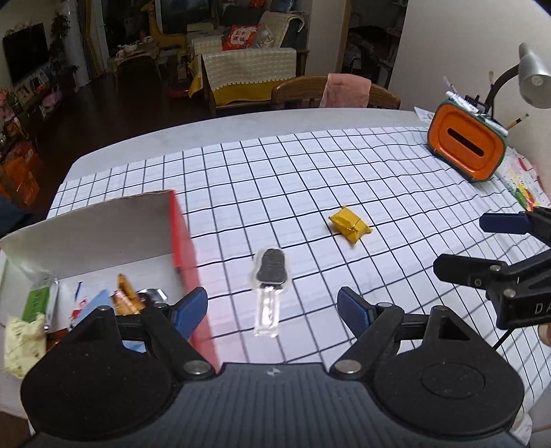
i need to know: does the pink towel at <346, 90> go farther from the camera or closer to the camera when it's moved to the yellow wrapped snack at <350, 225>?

closer

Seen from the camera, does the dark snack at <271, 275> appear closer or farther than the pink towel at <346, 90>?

closer

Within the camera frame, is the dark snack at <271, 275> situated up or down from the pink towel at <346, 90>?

down

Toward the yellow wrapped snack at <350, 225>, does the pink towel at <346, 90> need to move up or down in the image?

down

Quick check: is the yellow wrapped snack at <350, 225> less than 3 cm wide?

no

